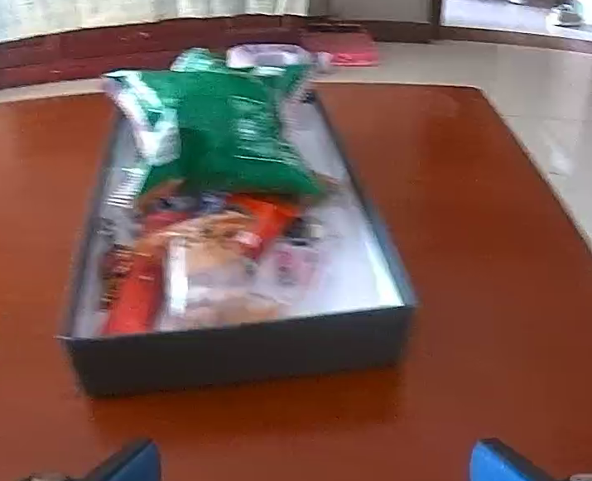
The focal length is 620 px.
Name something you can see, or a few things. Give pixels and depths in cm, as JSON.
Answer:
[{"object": "snacks", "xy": [217, 271], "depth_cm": 32.4}, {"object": "green bag", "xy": [225, 130], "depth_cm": 35.7}]

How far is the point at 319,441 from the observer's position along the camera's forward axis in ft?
0.918

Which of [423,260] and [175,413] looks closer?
[175,413]

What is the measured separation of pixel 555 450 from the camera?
0.883ft

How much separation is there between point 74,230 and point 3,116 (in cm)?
29.8

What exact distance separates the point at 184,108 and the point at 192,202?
0.270ft

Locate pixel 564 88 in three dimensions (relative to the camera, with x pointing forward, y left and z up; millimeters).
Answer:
(2086, -988, 583)

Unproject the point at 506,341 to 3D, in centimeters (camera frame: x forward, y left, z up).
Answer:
(33.5, -12.1, -5.7)

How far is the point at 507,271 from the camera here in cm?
39.1

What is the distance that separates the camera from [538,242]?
0.420m

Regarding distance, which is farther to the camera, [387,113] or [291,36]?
[291,36]

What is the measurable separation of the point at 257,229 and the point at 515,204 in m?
0.219

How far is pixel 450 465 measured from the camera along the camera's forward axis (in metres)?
0.266

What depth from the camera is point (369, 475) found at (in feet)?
0.863

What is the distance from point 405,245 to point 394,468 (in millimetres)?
182

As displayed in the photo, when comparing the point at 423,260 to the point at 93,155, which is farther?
the point at 93,155

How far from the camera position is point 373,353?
0.310 m

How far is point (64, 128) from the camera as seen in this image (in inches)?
23.37
